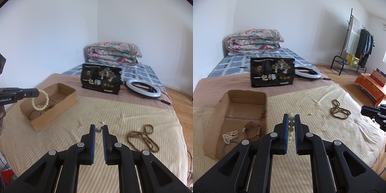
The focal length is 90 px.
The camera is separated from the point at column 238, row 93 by 317 millimeters.
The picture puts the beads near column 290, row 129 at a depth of 119 millimeters.
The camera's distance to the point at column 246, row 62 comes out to 728 millimeters.
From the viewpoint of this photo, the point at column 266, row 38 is 930 millimeters away.
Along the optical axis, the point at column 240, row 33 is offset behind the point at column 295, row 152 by 524 millimeters.
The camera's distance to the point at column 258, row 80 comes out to 434 millimeters.
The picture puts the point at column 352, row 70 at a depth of 2362 millimeters.
